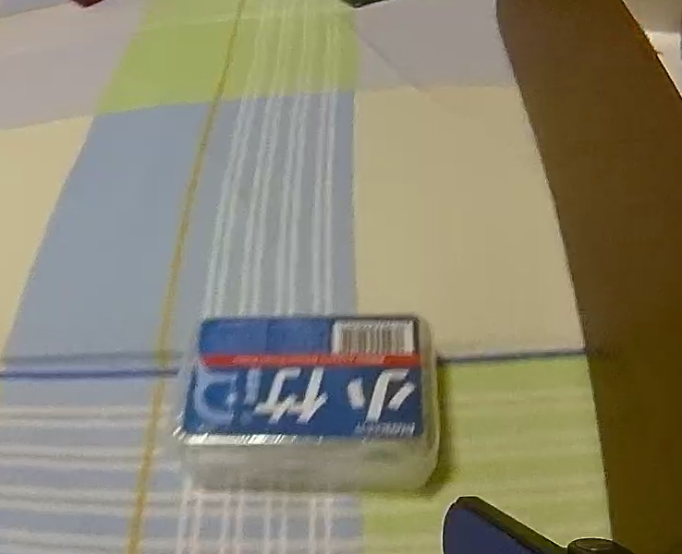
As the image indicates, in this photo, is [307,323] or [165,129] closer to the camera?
[307,323]

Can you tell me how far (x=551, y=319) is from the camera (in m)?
0.260

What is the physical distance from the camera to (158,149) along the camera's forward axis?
0.341 meters

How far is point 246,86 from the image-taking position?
1.227ft

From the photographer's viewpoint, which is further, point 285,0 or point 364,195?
point 285,0

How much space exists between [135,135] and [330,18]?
0.507 feet

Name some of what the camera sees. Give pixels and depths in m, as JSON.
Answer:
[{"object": "blue label", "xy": [309, 404], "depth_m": 0.209}, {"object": "open brown cardboard box", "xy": [637, 178], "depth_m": 0.190}]

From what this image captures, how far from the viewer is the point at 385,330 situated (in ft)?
0.747

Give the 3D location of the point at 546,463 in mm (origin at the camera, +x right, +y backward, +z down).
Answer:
(71, -222, 61)

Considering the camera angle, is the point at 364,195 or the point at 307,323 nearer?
the point at 307,323

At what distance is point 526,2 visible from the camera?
31.5cm

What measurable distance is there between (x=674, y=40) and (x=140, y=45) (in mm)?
341

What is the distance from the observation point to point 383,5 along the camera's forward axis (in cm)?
43.0

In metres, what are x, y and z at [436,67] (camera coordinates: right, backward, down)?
(0.056, -0.376, -0.117)

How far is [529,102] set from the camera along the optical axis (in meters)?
0.338

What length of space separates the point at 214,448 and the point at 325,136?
184mm

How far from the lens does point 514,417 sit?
23.4 cm
